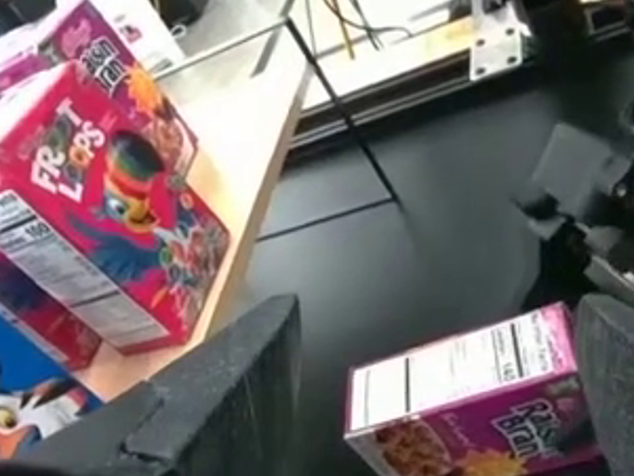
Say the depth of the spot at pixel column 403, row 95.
~26.5 inches

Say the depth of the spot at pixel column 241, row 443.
~3.0 inches

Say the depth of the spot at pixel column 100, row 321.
~12.6 inches

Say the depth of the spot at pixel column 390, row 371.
~13.6 inches

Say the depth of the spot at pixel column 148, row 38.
~147.3 inches

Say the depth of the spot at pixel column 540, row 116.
~21.6 inches

